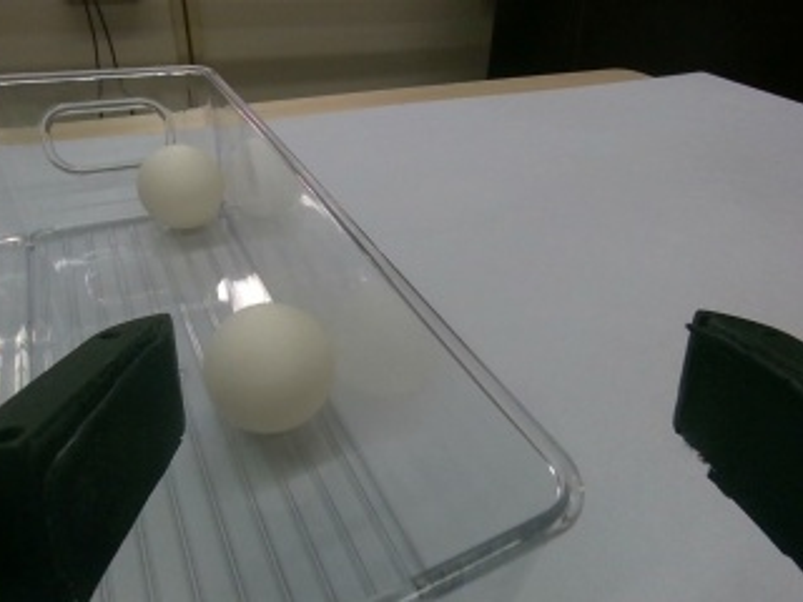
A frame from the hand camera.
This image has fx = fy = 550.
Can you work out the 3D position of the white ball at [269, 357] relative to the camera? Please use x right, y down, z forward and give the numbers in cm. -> (-3.0, 1.6, 15.8)
